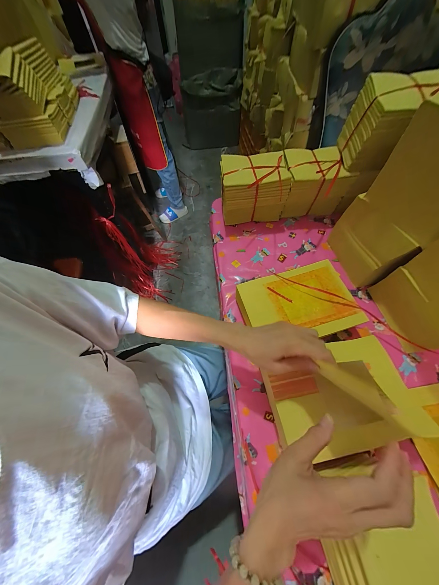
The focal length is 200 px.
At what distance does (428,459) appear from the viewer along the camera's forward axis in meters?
0.349

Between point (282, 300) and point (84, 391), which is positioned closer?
point (84, 391)

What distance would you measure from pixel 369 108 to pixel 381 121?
0.050m

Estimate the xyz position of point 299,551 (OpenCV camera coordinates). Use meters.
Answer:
(0.116, 0.380, 0.299)

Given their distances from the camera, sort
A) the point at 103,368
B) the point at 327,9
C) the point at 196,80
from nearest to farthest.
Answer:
the point at 103,368 < the point at 327,9 < the point at 196,80

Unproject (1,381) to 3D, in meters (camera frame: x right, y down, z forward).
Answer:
(-0.171, 0.070, 0.161)

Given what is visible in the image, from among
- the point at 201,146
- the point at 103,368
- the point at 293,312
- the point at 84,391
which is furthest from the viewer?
the point at 201,146

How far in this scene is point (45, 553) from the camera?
150mm

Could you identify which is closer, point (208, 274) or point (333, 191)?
point (333, 191)

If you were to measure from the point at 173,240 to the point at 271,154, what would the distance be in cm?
111.9

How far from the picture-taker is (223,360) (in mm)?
632

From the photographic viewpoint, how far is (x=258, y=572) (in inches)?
7.46

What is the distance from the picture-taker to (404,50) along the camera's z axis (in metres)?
0.750

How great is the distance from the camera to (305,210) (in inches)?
22.96

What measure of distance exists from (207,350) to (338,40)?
117.3cm

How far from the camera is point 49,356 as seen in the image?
209mm

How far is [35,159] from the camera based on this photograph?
2.273 ft

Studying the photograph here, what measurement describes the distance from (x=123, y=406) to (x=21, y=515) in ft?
0.447

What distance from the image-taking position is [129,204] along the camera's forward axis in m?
1.397

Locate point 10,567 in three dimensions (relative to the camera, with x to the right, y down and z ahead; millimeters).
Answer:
(-137, 180, 134)

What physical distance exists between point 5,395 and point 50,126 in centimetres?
87.8

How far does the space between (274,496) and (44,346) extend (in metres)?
0.277

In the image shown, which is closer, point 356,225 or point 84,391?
point 84,391
